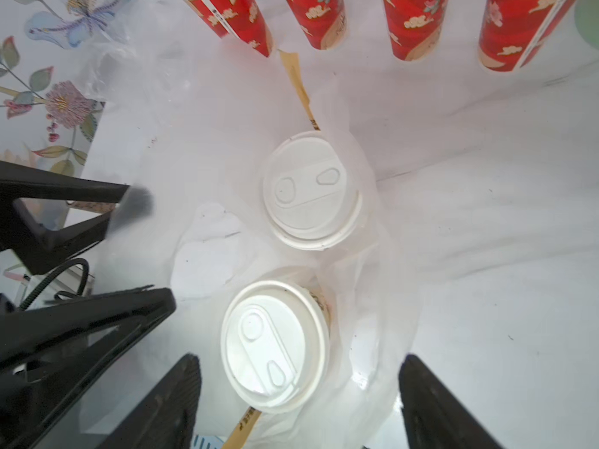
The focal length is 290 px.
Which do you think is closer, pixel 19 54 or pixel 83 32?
pixel 19 54

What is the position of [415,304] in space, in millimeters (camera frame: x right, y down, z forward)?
(135, 86, 340)

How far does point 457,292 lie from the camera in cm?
33.2

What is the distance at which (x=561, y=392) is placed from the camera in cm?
29.2

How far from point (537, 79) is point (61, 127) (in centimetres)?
83.2

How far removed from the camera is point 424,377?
0.083 m

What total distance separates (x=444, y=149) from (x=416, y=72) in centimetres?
10.7

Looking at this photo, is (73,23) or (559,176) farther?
(73,23)

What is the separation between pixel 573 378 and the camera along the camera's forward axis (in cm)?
29.0

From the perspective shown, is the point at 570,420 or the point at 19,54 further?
the point at 19,54

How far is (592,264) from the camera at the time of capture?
0.960ft

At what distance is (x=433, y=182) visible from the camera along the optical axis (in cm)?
35.3

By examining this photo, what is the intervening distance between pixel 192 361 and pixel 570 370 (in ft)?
1.221

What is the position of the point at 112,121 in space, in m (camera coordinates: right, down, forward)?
(-0.385, -0.199, 0.582)

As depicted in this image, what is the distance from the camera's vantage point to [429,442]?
0.080m

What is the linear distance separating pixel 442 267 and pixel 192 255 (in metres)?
0.365

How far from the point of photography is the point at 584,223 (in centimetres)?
29.8
